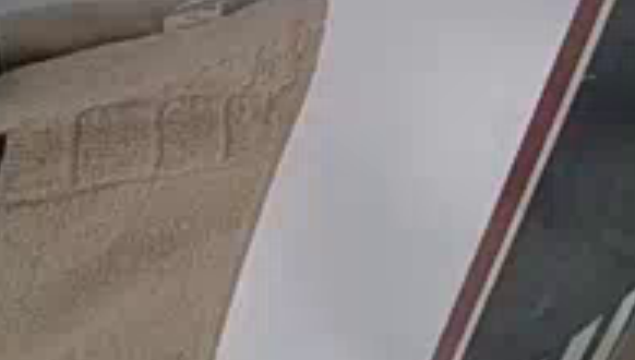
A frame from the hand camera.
Prompt: Is point (630, 63) less than 160 centimeters from the camera?
Response: no

Prompt: Quick one: depth of point (610, 178)?
Response: 422 centimeters

Prompt: Seen from the camera, which is farther off, point (577, 283) or point (243, 283)?
Response: point (577, 283)

Prompt: distance from camera to point (279, 217)?
Response: 34 centimeters

Prompt: Nearer to camera: point (273, 273), or point (472, 276)?
Response: point (273, 273)

Prompt: From point (577, 283), how far is point (610, 178)?
Response: 82 centimeters

Prompt: What is the distance between point (279, 217) and point (630, 63), measured point to point?
Response: 358 centimeters

